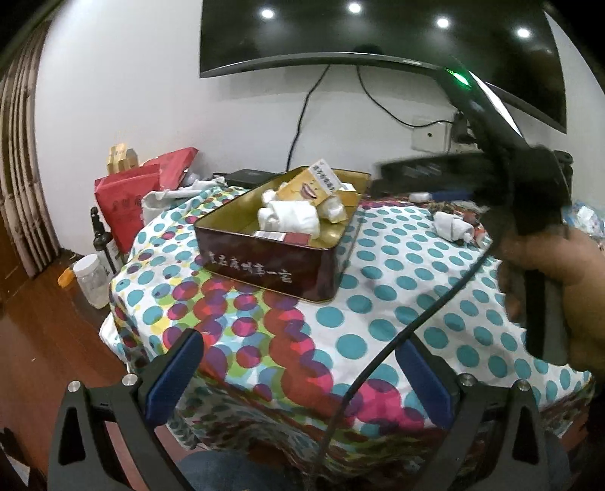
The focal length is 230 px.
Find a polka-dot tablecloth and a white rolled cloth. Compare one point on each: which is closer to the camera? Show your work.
Polka-dot tablecloth: pixel (378, 302), depth ≈ 20.9 cm
White rolled cloth: pixel (289, 219), depth ≈ 25.8 cm
Depths: 20.9 < 25.8
Answer: polka-dot tablecloth
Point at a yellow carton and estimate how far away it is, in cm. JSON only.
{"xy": [310, 186], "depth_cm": 31.7}
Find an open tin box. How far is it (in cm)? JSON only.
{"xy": [280, 264], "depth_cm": 20.3}
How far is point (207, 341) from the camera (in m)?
0.17
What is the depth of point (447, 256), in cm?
27.8
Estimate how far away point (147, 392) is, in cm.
5.8
